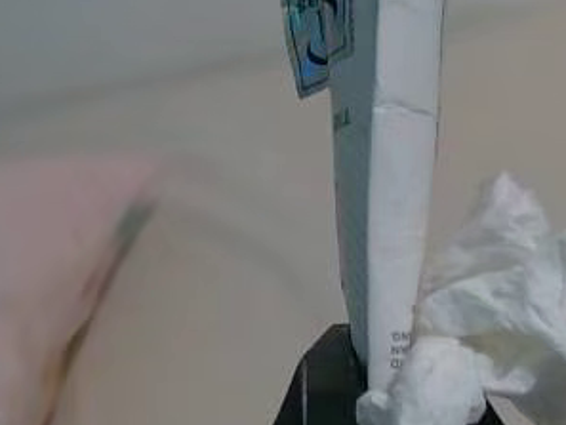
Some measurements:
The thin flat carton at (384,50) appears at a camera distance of 8.7 cm.
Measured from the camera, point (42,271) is 60.2 cm away.
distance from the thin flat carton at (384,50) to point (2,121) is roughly 87.4 cm
